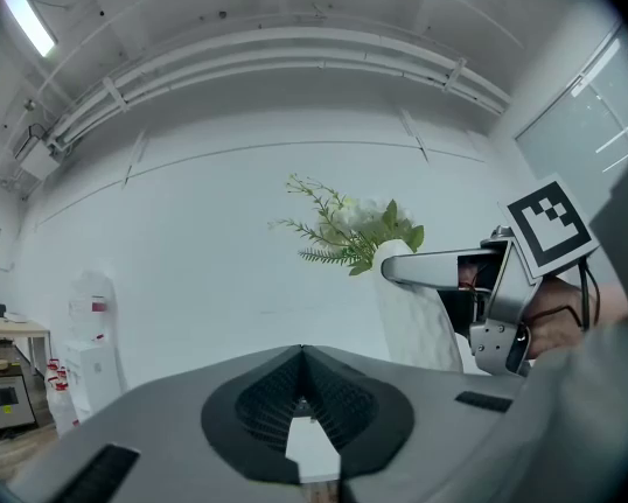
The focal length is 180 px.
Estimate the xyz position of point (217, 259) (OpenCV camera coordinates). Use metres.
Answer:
(-0.582, 0.049, 0.980)

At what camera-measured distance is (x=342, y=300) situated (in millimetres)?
972

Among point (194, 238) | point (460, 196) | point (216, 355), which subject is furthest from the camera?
point (460, 196)

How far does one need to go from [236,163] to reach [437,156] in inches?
68.92

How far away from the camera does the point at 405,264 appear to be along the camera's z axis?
17.2 cm

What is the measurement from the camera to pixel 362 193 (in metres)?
1.168

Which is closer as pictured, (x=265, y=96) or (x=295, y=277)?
(x=295, y=277)

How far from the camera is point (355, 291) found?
99.1cm

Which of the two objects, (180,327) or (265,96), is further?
(265,96)

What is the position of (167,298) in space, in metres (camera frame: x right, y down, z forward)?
(-0.922, 0.294, 0.891)

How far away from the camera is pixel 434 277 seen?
14.7 cm

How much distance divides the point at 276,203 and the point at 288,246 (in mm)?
307

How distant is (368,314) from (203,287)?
3.218ft

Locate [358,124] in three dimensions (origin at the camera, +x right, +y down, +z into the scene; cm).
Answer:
(41.4, -115.3, 138.0)

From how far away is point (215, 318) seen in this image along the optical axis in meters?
0.892

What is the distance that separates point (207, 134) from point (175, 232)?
0.951 m

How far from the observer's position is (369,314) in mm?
958

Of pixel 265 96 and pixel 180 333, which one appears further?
pixel 265 96

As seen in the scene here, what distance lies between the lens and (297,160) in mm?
1207

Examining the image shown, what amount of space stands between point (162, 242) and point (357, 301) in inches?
52.60

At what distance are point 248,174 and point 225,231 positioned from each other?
1.478 ft

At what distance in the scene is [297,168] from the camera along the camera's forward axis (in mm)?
1187

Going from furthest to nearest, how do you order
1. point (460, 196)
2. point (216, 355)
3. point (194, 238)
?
point (460, 196), point (194, 238), point (216, 355)
